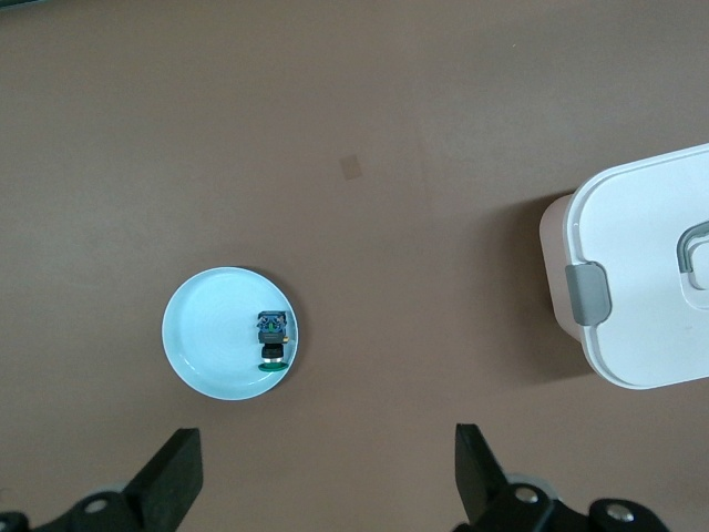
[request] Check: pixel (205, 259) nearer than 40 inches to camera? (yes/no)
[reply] Yes
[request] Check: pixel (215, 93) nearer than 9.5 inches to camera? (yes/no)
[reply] No
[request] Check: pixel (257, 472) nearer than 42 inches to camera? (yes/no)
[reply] Yes
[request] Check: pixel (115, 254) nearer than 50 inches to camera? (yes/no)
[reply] Yes
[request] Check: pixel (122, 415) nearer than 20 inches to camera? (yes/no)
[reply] No
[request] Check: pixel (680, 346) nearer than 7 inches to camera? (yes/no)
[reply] No
